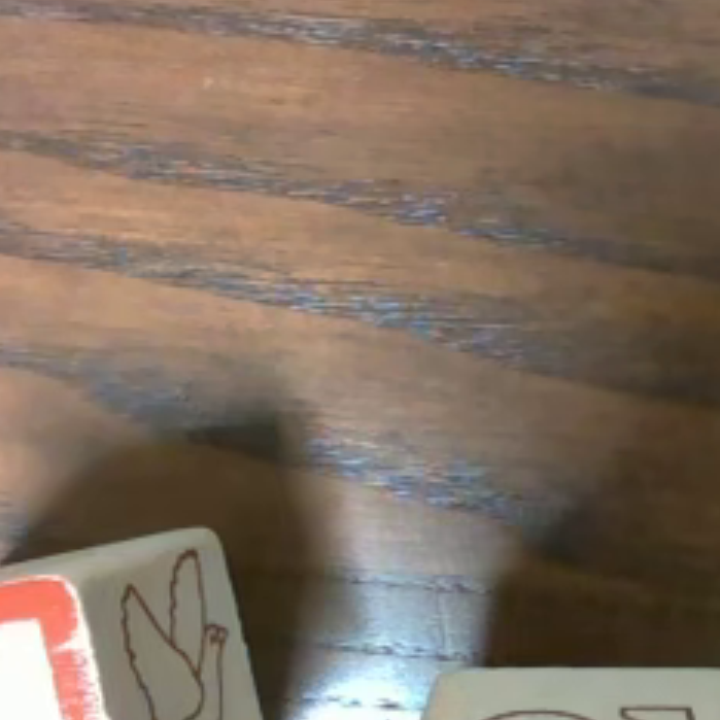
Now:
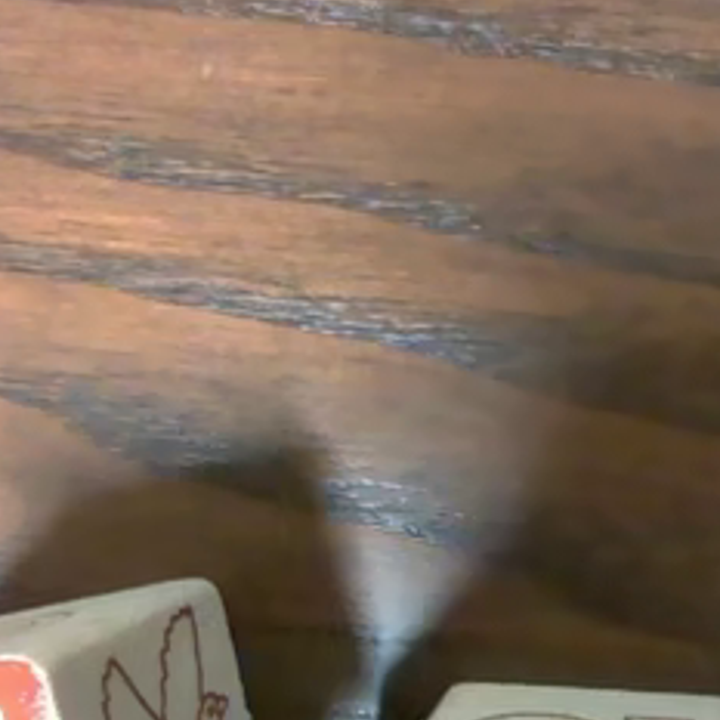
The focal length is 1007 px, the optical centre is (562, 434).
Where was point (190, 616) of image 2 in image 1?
[194, 557]
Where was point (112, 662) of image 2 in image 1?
[131, 588]
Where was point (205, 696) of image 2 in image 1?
[208, 627]
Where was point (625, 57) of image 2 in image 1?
[572, 70]
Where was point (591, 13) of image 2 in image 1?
[542, 33]
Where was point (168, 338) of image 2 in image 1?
[174, 317]
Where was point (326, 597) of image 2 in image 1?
[312, 544]
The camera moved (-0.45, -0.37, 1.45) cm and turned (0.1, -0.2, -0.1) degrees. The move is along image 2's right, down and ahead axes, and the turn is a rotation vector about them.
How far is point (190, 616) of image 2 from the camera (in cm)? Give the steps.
In image 1: (194, 557)
Lens distortion: small
Corrected for the turn = (194, 557) rotated by (-0.1, 0.2, 0.1) degrees = (198, 558)
Parallax in y = 558 - 616 = -58 px
Pixels from centre = 558 - 434 = 124 px
Depth = (focal length * move down - pixels from centre * move ahead) / parallax = (1007 * (-0.37) - 124 * 1.45) / (-58) = (-372.59 - 179.8) / (-58) = -552.39 / (-58) = 9.5 cm
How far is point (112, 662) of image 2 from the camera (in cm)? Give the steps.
In image 1: (131, 588)
Lens distortion: small
Corrected for the turn = (131, 588) rotated by (-0.1, 0.2, 0.1) degrees = (135, 589)
Parallax in y = 589 - 662 = -73 px
Pixels from centre = 589 - 434 = 155 px
Depth = (focal length * move down - pixels from centre * move ahead) / parallax = (1007 * (-0.37) - 155 * 1.45) / (-73) = (-372.59 - 224.75) / (-73) = -597.34 / (-73) = 8.2 cm
